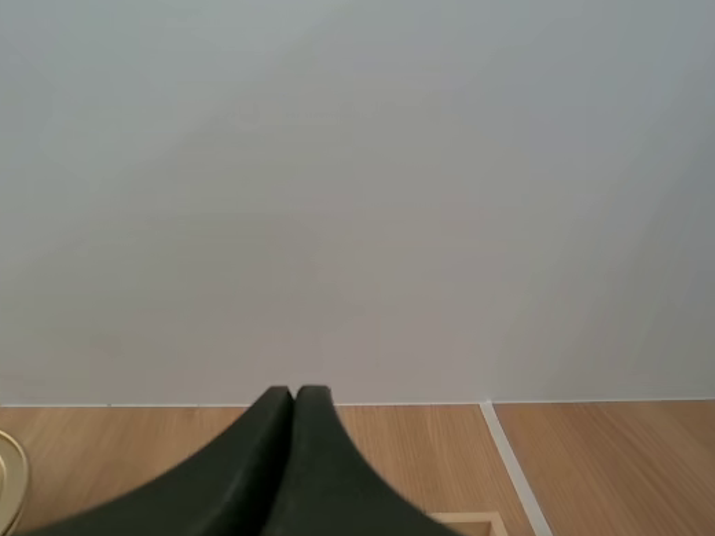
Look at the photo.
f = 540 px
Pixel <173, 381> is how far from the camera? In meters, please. 0.490
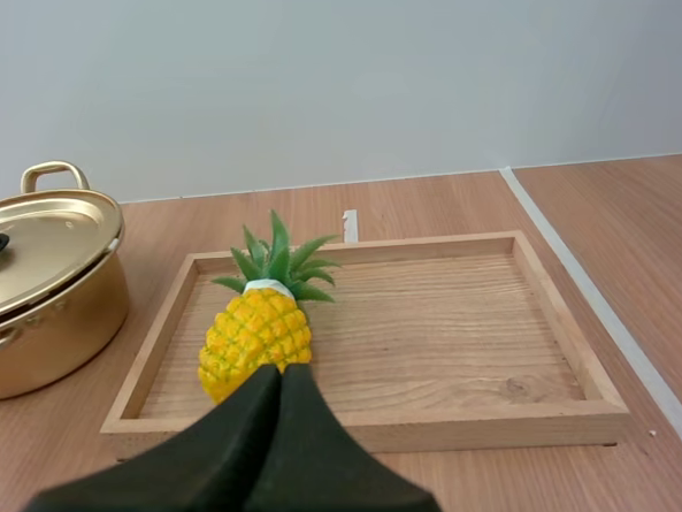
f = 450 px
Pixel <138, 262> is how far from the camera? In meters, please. 0.397
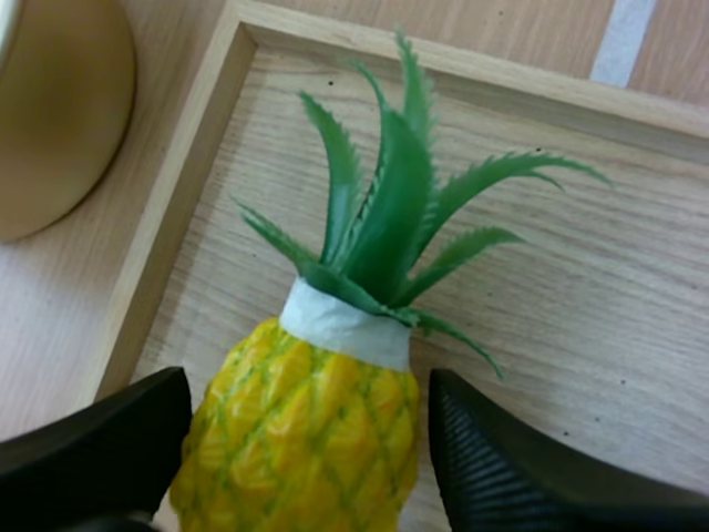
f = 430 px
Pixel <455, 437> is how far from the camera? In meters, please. 0.094
